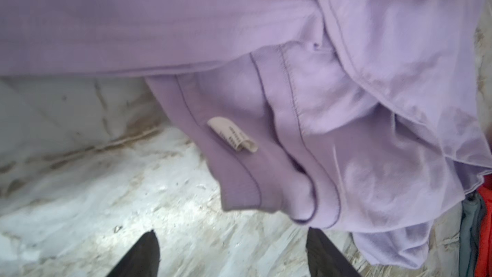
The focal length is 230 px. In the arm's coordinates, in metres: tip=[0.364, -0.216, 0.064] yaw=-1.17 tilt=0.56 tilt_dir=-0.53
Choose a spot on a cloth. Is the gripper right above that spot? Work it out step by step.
Cloth: pixel (473, 206)
Going straight down, the gripper lands at: (194, 192)
Error right in the picture ~ 0.386 m
Error up in the picture ~ -0.098 m
Picture right, in the arm's axes = (cos(yaw), sin(yaw)) = (cos(-1.17), sin(-1.17)) = (0.390, -0.921)
Picture up, in the arm's axes = (-sin(yaw), cos(yaw)) = (0.921, 0.390)
Move = error right * picture right + error up * picture up = 0.386 * (0.390, -0.921) + (-0.098) * (0.921, 0.390) = (0.060, -0.394) m
Goal = tip + move = (0.364, -0.216) + (0.060, -0.394) = (0.424, -0.610) m
Length of the move = sqrt(0.060**2 + (-0.394)**2) = 0.399 m
Lined up (within 0.02 m)? 0.399 >= 0.02, so no
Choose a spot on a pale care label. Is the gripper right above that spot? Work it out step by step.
Pale care label: pixel (221, 124)
Going straight down, the gripper lands at: (194, 192)
Error right in the picture ~ 0.010 m
Error up in the picture ~ 0.040 m
Picture right, in the arm's axes = (cos(yaw), sin(yaw)) = (cos(-1.17), sin(-1.17)) = (0.390, -0.921)
Picture up, in the arm's axes = (-sin(yaw), cos(yaw)) = (0.921, 0.390)
Move = error right * picture right + error up * picture up = 0.010 * (0.390, -0.921) + 0.040 * (0.921, 0.390) = (0.041, 0.006) m
Goal = tip + move = (0.364, -0.216) + (0.041, 0.006) = (0.405, -0.210) m
Length of the move = sqrt(0.041**2 + 0.006**2) = 0.041 m
Lined up (within 0.02 m)? 0.041 >= 0.02, so no
